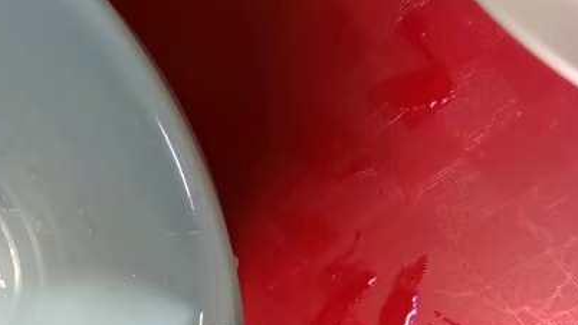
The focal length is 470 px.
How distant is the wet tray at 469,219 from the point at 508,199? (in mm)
8 millimetres
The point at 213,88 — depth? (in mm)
94 millimetres
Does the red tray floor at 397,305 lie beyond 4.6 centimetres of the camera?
yes
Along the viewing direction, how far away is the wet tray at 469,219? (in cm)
9.4 centimetres
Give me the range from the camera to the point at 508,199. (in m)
0.091 metres
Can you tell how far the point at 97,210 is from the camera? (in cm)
10.1 centimetres
